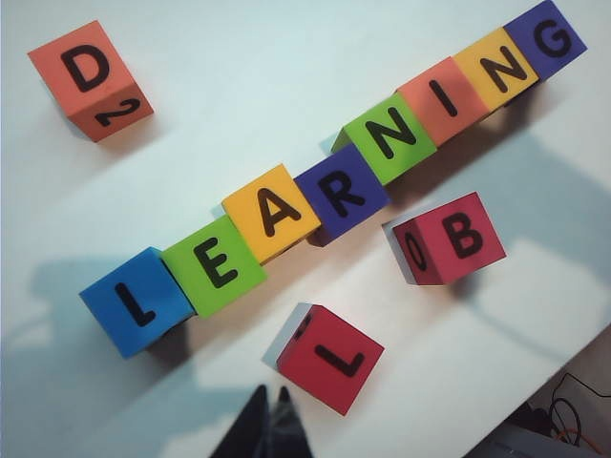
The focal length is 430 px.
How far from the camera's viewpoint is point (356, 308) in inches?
13.24

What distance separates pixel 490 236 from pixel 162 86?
272mm

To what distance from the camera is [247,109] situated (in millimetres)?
348

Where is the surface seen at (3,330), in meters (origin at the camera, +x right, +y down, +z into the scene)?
(-0.218, 0.070, 0.305)

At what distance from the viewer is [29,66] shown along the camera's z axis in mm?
332

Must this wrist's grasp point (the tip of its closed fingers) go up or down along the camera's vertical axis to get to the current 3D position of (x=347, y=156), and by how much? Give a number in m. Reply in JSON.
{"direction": "up", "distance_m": 0.089}

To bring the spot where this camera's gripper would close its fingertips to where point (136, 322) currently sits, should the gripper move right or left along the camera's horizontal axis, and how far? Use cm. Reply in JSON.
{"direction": "left", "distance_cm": 10.0}

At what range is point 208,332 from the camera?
1.053 feet

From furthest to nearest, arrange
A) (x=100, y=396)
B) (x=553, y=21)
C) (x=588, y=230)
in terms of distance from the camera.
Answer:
1. (x=588, y=230)
2. (x=553, y=21)
3. (x=100, y=396)

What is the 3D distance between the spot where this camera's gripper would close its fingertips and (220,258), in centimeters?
19.3

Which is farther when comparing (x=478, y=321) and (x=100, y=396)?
(x=478, y=321)

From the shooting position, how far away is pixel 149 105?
326mm

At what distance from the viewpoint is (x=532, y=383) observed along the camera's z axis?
0.34m

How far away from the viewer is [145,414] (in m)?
0.31

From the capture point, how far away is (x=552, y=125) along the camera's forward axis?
380mm

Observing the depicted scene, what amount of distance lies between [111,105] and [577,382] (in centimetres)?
116.8

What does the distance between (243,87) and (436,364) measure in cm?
26.7

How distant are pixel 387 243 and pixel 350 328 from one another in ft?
0.29

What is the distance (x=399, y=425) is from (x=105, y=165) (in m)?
0.30

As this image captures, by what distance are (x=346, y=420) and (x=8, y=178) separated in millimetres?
306

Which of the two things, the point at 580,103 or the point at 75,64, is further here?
the point at 580,103

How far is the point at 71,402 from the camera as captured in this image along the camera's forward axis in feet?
0.99

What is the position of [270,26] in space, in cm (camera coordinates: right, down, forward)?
(-3.6, -16.9, 36.1)

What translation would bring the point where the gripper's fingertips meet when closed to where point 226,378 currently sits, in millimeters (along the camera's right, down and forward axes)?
(-54, 71, 223)

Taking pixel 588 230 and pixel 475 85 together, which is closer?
pixel 475 85

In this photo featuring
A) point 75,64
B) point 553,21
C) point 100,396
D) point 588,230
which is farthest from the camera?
point 588,230

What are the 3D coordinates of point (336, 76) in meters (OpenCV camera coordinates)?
(0.019, -0.128, 0.362)
